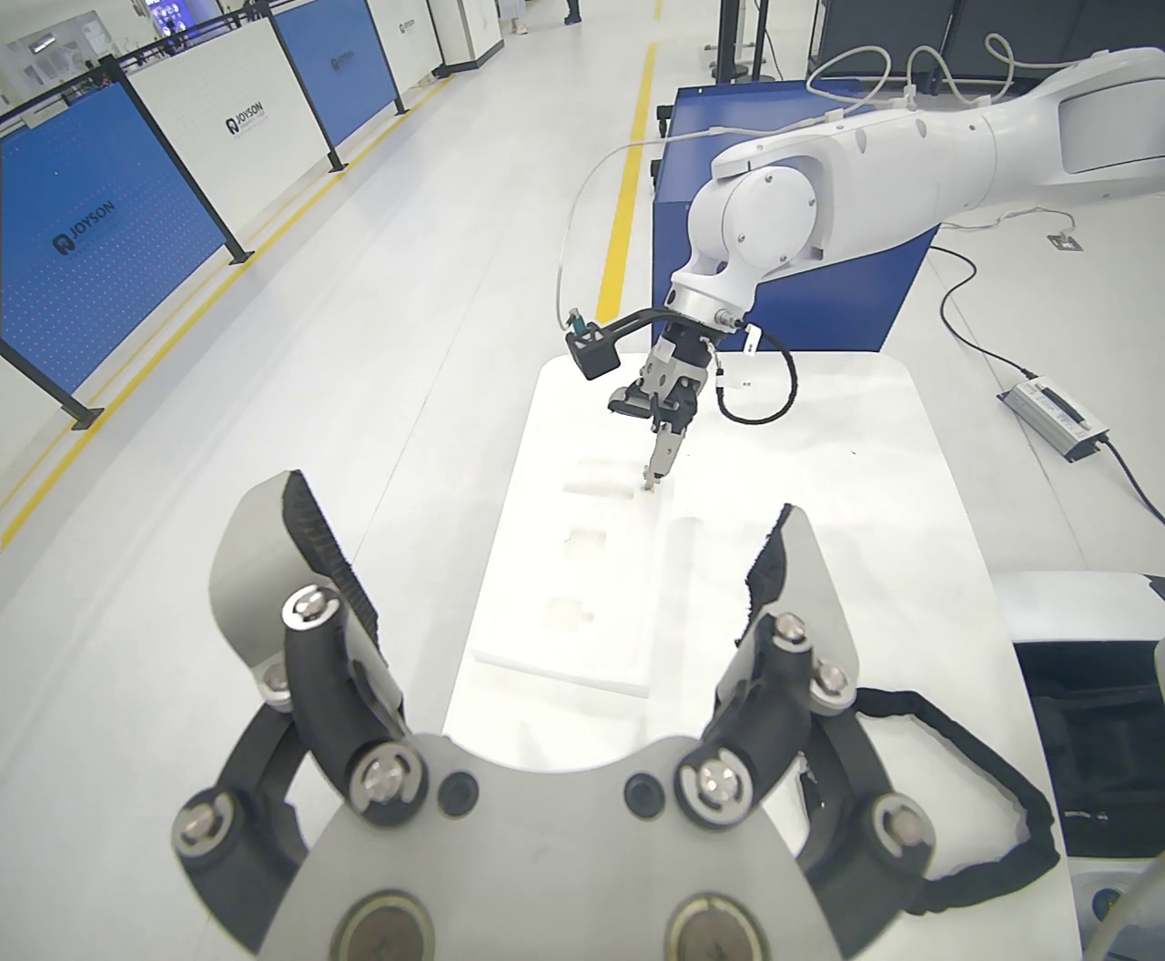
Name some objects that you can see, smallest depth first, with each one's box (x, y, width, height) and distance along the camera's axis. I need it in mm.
1. blue partition panel: [653, 81, 281, 270]; 689 mm
2. white partition panel: [130, 21, 197, 210]; 2532 mm
3. blue partition panel: [277, 0, 120, 144]; 3242 mm
4. white partition panel: [370, 0, 71, 94]; 4043 mm

